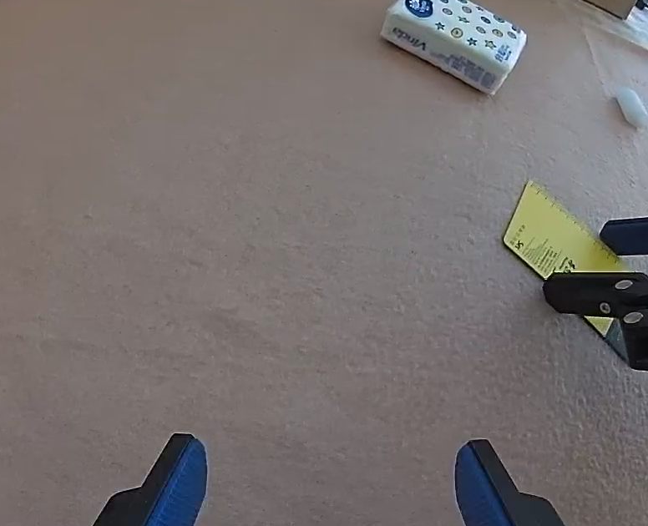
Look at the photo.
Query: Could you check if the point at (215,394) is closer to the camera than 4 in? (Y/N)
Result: N
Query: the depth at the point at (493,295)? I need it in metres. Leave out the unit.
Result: 0.22
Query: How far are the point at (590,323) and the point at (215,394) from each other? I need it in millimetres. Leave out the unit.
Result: 172
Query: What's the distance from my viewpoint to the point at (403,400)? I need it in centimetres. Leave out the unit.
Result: 19
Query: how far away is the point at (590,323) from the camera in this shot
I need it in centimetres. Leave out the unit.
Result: 22
